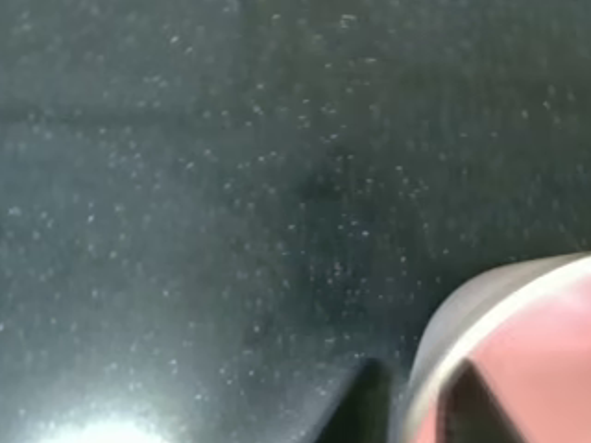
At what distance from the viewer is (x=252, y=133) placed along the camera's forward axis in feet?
0.509

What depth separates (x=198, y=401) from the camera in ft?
0.516

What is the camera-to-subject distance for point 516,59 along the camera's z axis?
0.155 m

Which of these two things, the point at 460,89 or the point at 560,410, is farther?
the point at 460,89

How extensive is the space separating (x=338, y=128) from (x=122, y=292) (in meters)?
0.068

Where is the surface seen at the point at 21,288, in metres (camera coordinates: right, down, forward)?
(-0.065, 0.016, 0.156)

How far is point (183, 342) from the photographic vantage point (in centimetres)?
15.7

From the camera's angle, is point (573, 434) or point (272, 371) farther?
point (272, 371)

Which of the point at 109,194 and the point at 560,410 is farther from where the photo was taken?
the point at 109,194

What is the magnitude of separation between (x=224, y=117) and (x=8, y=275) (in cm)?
6.5

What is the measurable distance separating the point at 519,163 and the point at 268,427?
9.6 cm

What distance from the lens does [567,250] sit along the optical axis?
156mm

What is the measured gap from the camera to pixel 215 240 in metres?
0.156

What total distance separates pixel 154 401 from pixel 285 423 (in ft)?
0.109

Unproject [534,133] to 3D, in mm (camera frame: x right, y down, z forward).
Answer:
(65, -24, 155)

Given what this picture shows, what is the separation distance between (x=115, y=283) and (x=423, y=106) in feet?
0.296

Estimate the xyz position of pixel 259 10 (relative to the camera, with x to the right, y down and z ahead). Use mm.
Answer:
(-9, -54, 154)

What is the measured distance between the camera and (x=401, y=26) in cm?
15.4

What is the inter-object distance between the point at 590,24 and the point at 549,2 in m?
0.013

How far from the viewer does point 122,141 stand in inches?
6.11

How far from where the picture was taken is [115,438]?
0.516ft
